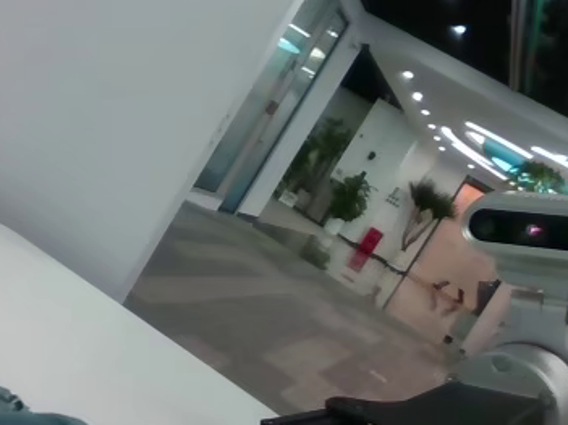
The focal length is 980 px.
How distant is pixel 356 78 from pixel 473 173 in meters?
0.902

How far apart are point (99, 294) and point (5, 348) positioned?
25.1cm

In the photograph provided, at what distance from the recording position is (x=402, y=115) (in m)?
6.067

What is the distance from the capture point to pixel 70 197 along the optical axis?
0.947 meters

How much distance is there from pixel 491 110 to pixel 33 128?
17.400 ft

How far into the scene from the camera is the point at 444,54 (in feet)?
19.825

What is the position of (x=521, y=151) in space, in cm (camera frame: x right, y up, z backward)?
(139.8, 36.7, -602.5)

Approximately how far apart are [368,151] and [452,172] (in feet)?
1.669

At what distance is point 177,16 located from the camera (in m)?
0.943

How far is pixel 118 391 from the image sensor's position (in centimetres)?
64.2

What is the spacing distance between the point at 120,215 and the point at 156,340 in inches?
6.58

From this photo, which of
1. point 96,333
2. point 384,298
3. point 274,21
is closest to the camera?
point 96,333

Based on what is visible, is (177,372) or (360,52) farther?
(360,52)

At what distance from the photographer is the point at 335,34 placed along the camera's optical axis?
605.0 centimetres

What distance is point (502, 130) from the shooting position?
6.029 meters

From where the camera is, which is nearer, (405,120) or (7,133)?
(7,133)

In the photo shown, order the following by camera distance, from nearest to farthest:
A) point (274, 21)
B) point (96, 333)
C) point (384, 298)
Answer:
point (96, 333)
point (274, 21)
point (384, 298)

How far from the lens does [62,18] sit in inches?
38.00

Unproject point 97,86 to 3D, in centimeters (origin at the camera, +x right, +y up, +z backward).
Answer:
(-18.2, 12.4, -95.1)

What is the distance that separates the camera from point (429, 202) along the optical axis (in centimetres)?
600.5

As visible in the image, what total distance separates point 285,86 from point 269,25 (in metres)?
5.109

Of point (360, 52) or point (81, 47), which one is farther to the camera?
point (360, 52)

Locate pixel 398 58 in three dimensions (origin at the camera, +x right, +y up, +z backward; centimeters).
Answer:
(69.3, 93.6, -607.9)
